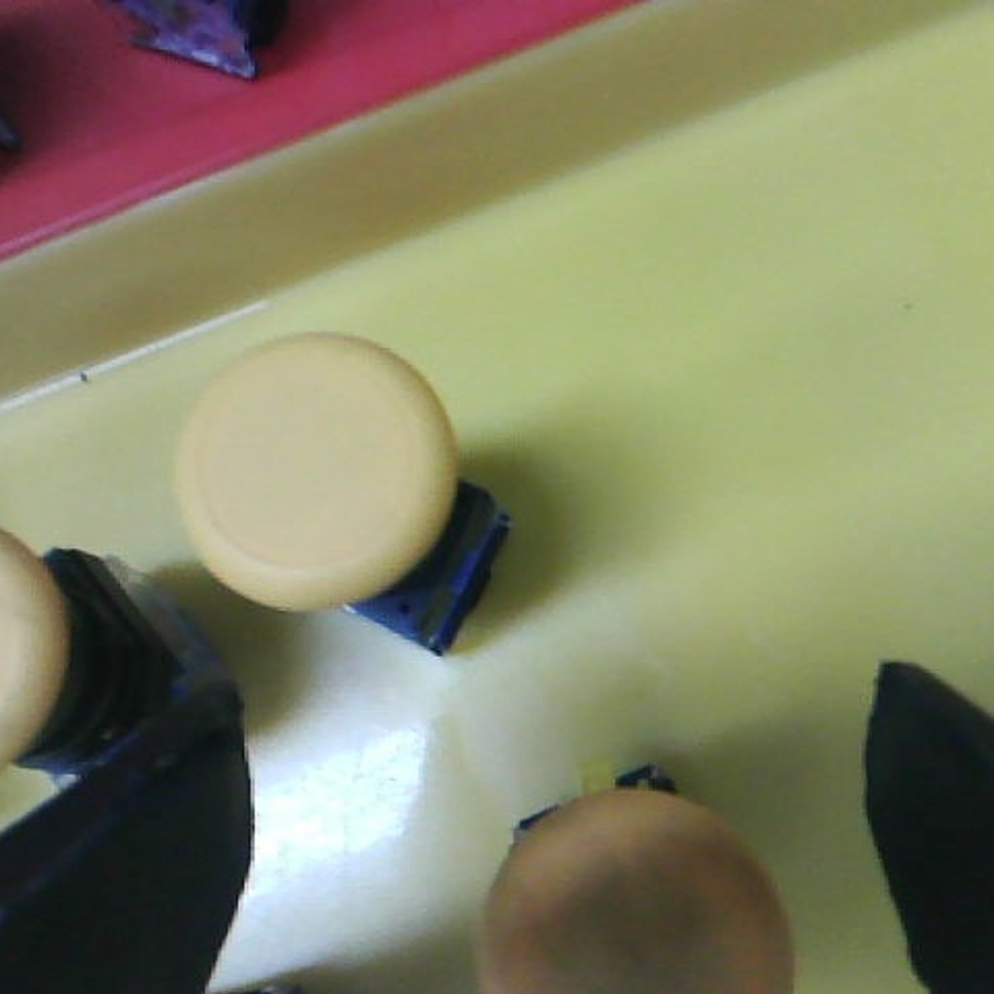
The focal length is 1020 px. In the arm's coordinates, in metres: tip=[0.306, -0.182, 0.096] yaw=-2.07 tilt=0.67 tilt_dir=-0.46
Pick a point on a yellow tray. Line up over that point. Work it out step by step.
Yellow tray: pixel (810, 315)
Spot straight below the gripper: (591, 772)
Error right in the image ≈ 0.049 m
Error up in the image ≈ 0.093 m
Image right, in the arm's axes = (cos(yaw), sin(yaw)) = (cos(-2.07), sin(-2.07)) = (-0.479, -0.878)
Image up, in the arm's axes = (-sin(yaw), cos(yaw)) = (0.878, -0.479)
Move = error right × image right + error up × image up = 0.049 × (-0.479, -0.878) + 0.093 × (0.878, -0.479) = (0.058, -0.088) m
Target = tip + move = (0.306, -0.182) + (0.058, -0.088) = (0.364, -0.270) m
Distance to move = √(0.058² + (-0.088)²) = 0.105 m
Already lined up (within 0.02 m)? 0.105 ≥ 0.02, so no
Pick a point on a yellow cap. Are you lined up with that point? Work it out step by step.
Yellow cap: pixel (317, 456)
Spot straight below the gripper: (591, 772)
Error right in the image ≈ -0.034 m
Error up in the image ≈ 0.038 m
Image right, in the arm's axes = (cos(yaw), sin(yaw)) = (cos(-2.07), sin(-2.07)) = (-0.479, -0.878)
Image up, in the arm's axes = (-sin(yaw), cos(yaw)) = (0.878, -0.479)
Move = error right × image right + error up × image up = -0.034 × (-0.479, -0.878) + 0.038 × (0.878, -0.479) = (0.050, 0.012) m
Target = tip + move = (0.306, -0.182) + (0.050, 0.012) = (0.356, -0.170) m
Distance to move = √(0.050² + 0.012²) = 0.051 m
Lined up (within 0.02 m)? 0.051 ≥ 0.02, so no
